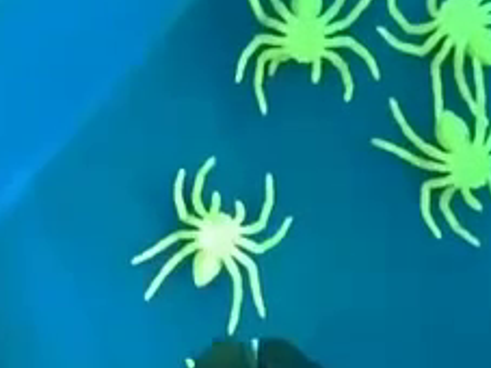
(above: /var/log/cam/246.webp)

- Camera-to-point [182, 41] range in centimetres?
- 15cm
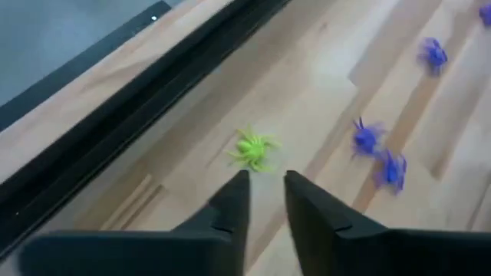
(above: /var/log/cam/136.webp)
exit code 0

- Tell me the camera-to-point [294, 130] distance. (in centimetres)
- 17cm
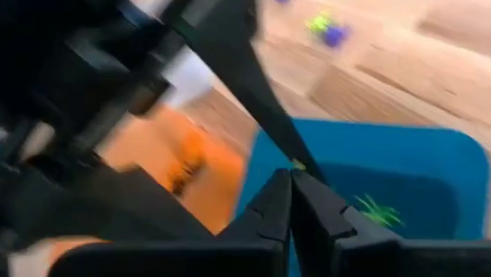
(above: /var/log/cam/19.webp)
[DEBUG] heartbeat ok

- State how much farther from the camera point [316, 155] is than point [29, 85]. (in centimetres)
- 12cm
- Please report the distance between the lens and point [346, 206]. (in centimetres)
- 7cm
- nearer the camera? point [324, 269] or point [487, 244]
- Point [487, 244]
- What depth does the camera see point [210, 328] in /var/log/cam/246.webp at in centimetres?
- 15cm
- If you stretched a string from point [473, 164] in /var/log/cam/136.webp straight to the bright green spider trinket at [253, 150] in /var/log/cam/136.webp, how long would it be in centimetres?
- 20cm
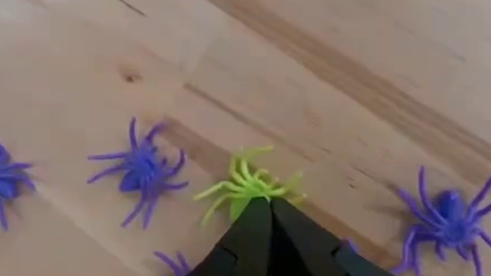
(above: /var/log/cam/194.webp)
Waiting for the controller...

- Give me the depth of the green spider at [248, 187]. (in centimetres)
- 11cm
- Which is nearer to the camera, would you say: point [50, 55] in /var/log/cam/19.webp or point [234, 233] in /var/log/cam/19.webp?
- Point [234, 233] in /var/log/cam/19.webp
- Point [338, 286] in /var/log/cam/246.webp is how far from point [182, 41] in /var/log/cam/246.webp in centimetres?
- 6cm
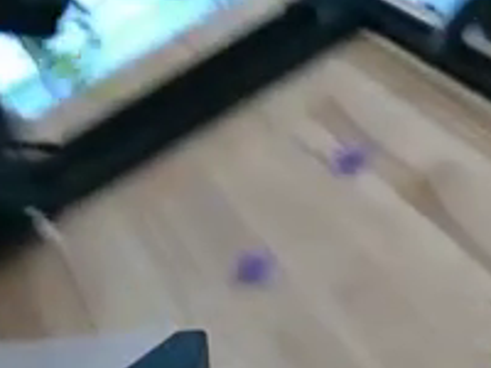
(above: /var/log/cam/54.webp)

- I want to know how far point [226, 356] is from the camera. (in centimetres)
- 46cm
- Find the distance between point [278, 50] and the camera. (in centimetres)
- 68cm
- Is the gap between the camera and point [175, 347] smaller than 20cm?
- Yes
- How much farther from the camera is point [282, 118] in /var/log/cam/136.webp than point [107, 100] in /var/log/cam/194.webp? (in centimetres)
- 4cm
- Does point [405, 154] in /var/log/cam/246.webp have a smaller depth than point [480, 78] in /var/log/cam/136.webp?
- Yes
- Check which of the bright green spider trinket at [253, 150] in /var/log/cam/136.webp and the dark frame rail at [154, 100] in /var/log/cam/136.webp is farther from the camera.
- The bright green spider trinket
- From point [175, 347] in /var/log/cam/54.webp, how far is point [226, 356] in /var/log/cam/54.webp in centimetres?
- 38cm
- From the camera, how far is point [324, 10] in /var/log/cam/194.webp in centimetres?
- 11cm
